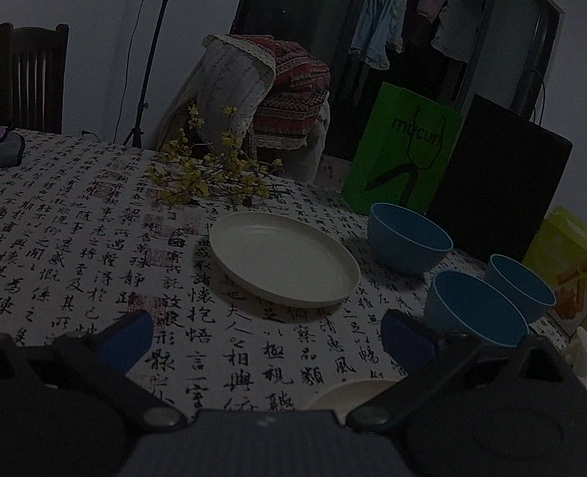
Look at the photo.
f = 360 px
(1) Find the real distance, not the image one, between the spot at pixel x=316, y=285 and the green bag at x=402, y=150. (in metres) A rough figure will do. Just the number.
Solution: 0.39
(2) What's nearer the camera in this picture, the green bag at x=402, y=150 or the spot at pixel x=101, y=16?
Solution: green bag at x=402, y=150
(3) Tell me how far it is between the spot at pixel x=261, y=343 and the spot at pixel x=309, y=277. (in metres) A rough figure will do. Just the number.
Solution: 0.15
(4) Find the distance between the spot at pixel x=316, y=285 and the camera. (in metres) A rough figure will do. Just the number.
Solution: 0.46
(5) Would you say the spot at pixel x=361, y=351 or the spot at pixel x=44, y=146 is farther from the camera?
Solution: spot at pixel x=44, y=146
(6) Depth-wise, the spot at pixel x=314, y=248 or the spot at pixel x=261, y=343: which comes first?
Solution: spot at pixel x=261, y=343
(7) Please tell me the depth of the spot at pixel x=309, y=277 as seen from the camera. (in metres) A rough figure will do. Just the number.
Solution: 0.47
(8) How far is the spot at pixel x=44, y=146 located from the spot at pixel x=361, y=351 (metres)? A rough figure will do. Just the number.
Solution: 0.67
